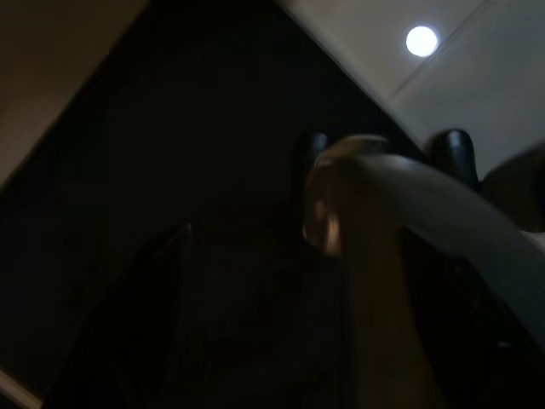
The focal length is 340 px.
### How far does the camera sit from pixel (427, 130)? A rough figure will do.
The estimated depth of pixel (427, 130) from the camera is 22 inches.

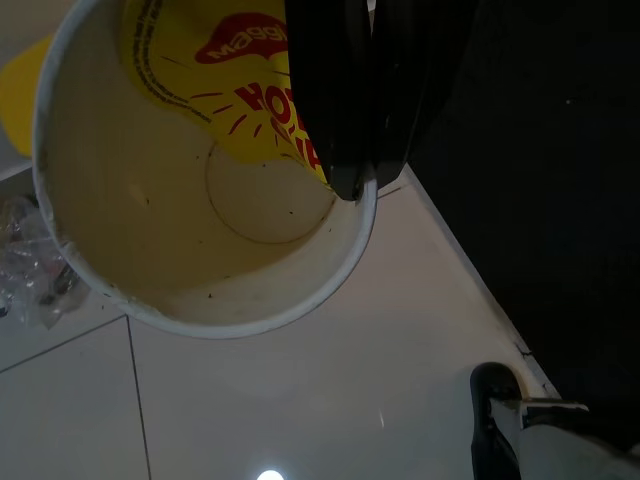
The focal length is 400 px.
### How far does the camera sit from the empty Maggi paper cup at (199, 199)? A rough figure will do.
The estimated depth of the empty Maggi paper cup at (199, 199) from the camera is 6 inches.

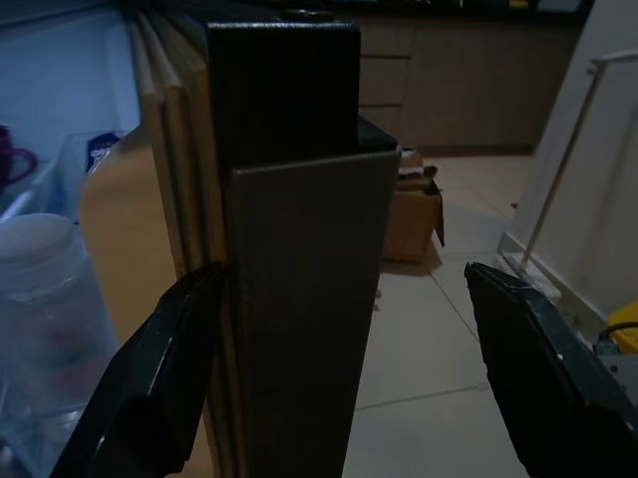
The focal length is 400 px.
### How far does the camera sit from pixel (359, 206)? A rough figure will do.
The estimated depth of pixel (359, 206) from the camera is 4 inches.

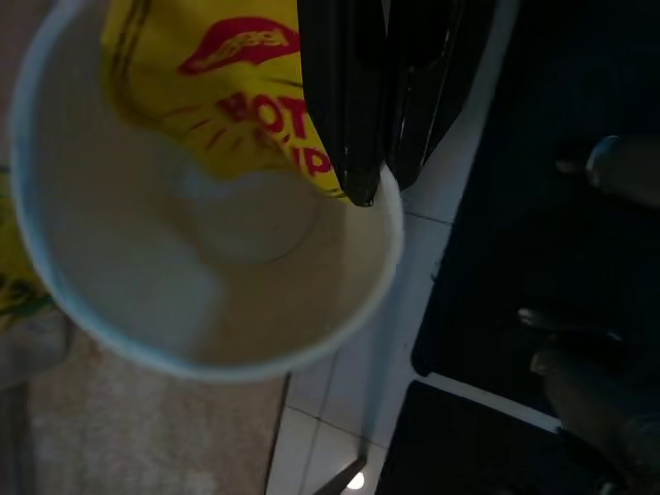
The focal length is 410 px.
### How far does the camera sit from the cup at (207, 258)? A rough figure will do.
The estimated depth of the cup at (207, 258) from the camera is 6 inches.

